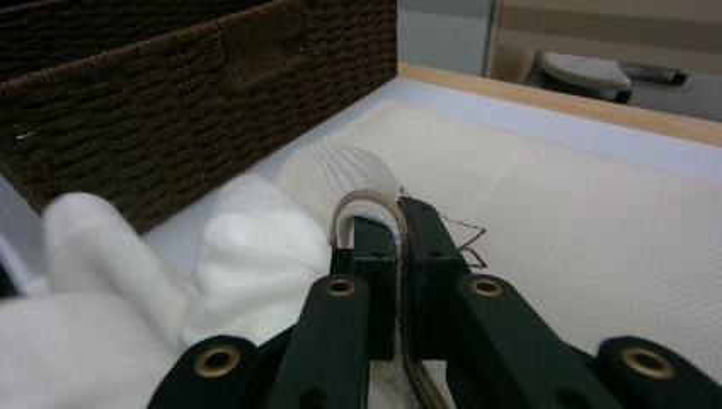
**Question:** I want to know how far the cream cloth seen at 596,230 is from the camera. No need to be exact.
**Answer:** roughly 9 inches

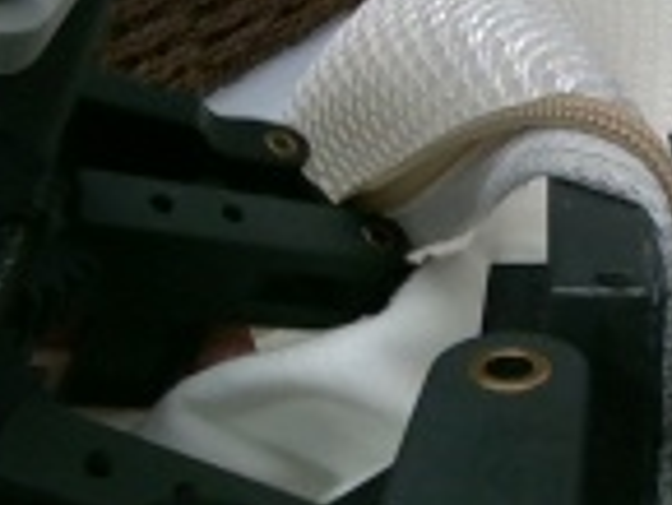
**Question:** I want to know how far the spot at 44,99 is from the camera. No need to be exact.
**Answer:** roughly 3 inches

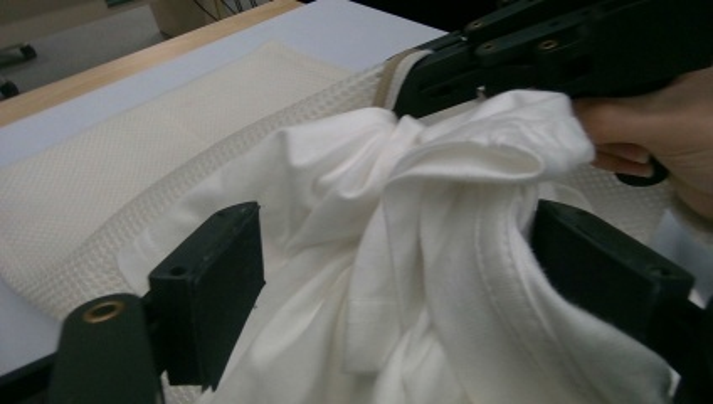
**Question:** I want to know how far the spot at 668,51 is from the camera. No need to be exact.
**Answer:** roughly 5 inches

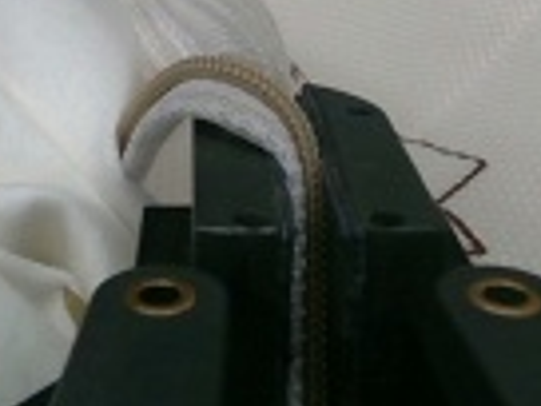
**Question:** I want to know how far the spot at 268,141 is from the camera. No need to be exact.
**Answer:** roughly 4 inches

